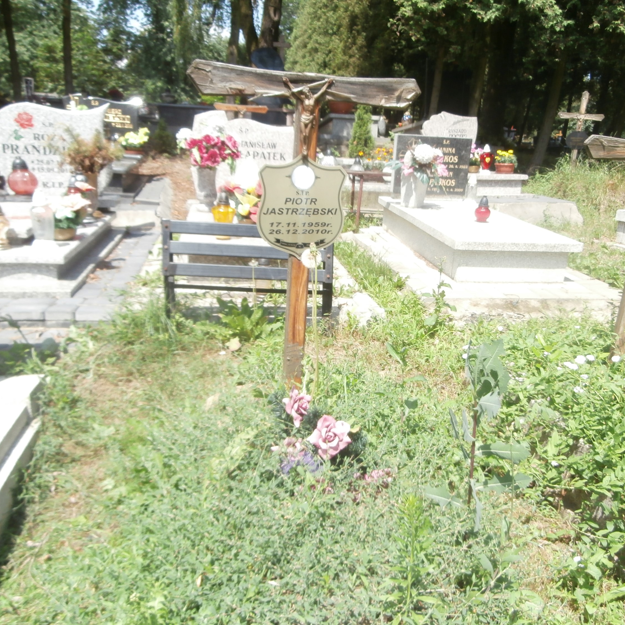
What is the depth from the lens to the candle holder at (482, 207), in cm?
444.4
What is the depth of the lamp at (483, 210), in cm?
444.4
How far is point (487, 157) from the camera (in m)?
6.375
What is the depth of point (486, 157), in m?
6.375
